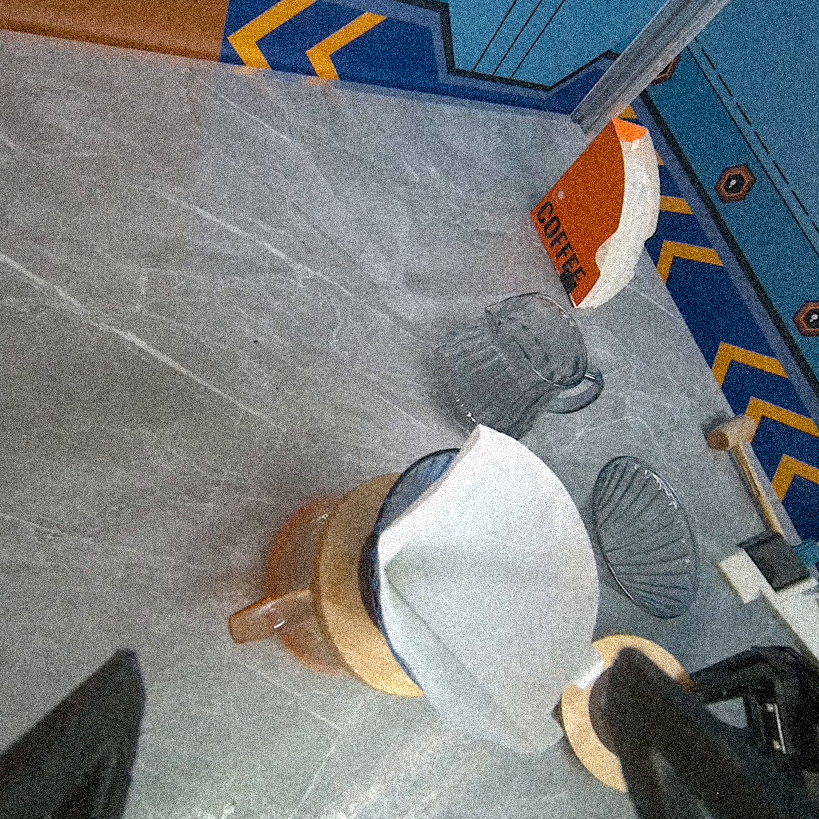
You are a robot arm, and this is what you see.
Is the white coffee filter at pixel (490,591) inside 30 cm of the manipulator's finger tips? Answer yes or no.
Yes.
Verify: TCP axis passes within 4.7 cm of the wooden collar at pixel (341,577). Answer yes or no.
No.
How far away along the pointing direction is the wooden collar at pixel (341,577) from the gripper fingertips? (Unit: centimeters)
About 10.4 cm.
